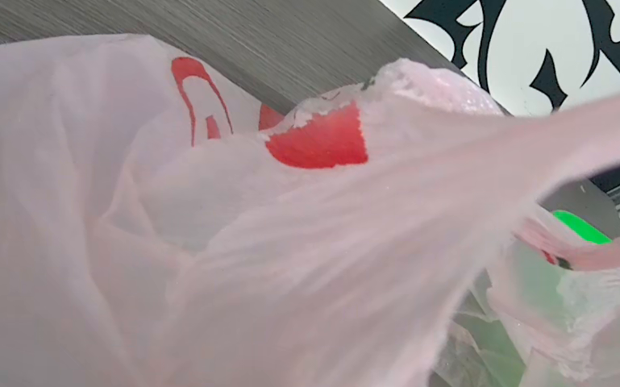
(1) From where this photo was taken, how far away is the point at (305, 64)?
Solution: 18.5 inches
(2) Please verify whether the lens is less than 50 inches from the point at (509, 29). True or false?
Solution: true
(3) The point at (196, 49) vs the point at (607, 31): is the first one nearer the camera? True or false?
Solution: true
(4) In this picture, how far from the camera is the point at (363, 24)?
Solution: 23.0 inches
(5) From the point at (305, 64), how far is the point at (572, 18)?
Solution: 17.9 inches
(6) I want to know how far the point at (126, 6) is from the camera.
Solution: 13.8 inches
